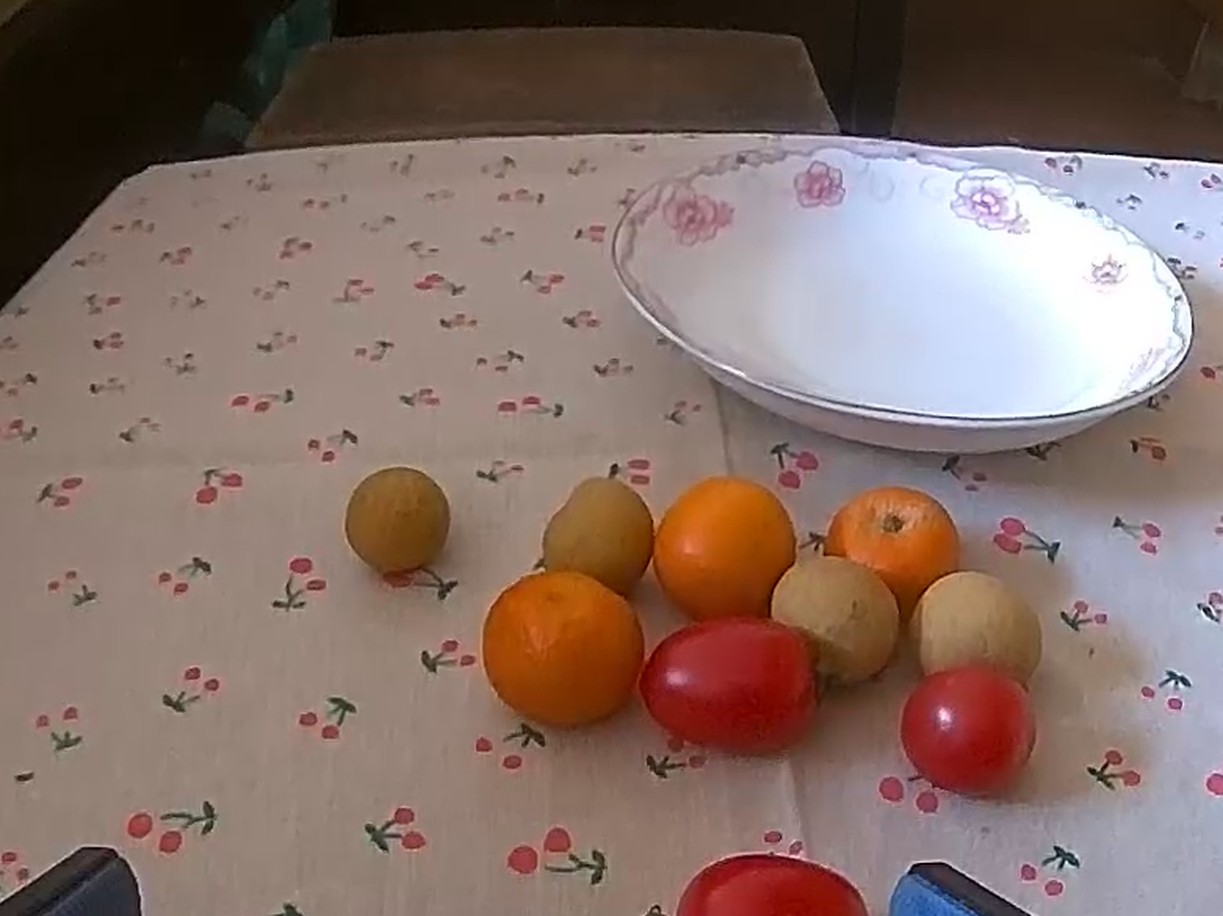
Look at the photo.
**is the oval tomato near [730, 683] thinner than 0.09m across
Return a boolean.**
true

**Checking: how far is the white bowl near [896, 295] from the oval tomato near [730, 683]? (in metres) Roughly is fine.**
0.20

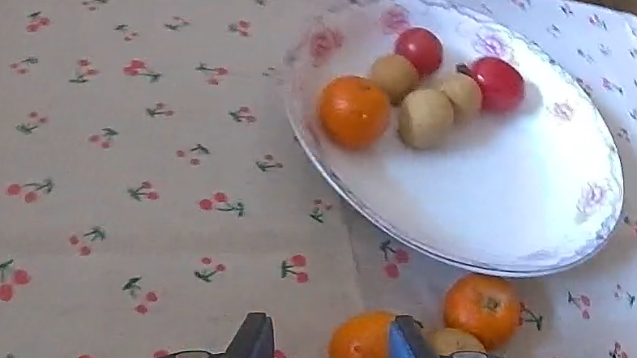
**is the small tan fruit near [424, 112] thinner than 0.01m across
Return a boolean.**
false

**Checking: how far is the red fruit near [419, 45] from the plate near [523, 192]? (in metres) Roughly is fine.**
0.10

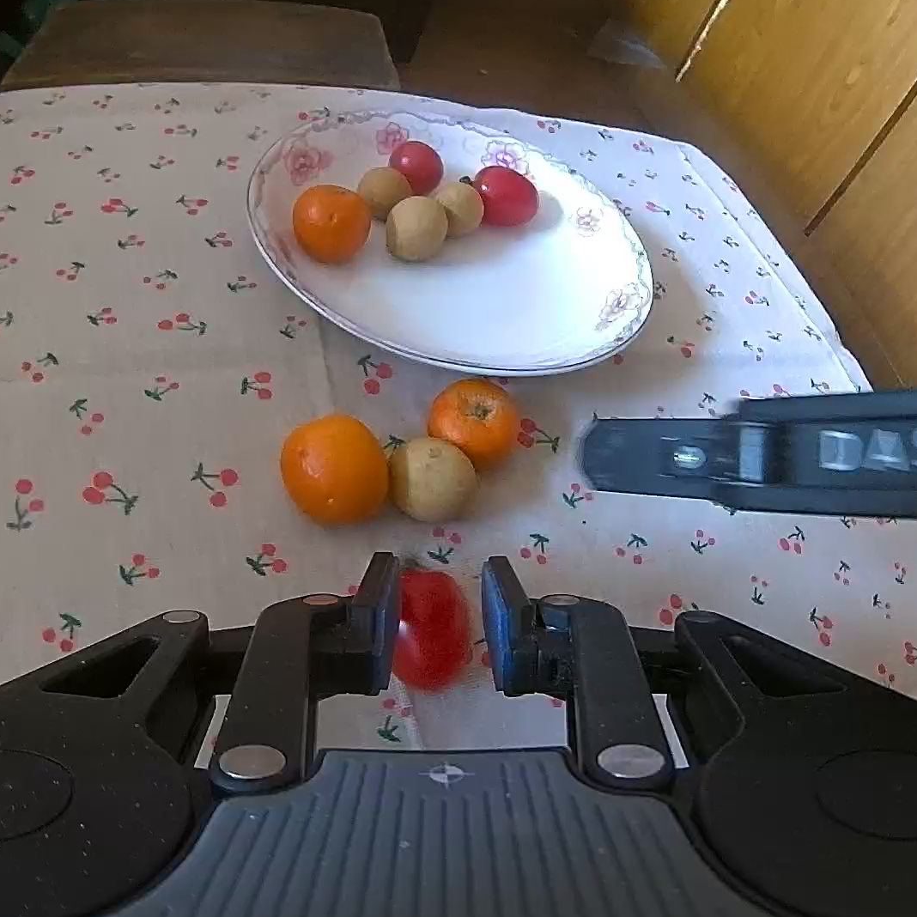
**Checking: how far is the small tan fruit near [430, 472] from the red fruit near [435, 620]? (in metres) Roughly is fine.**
0.05

